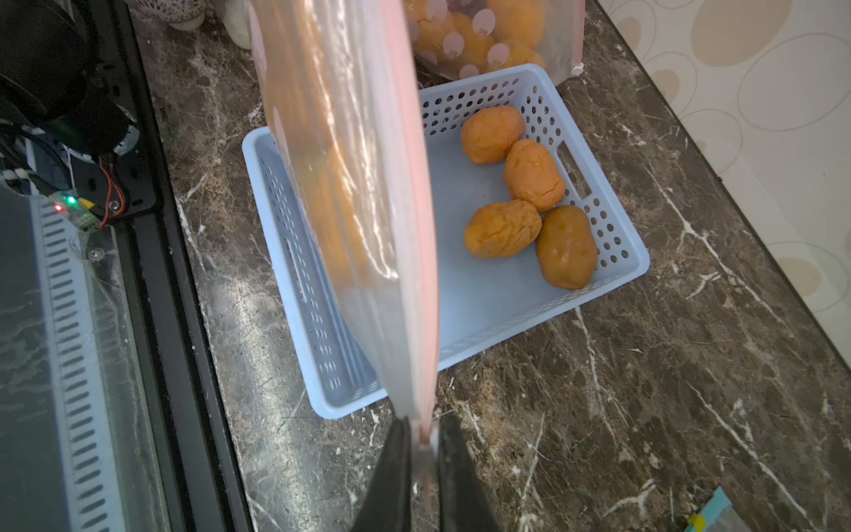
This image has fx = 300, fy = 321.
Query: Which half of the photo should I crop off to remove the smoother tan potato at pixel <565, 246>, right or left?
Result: Right
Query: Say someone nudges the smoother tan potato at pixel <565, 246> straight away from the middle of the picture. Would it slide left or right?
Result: Right
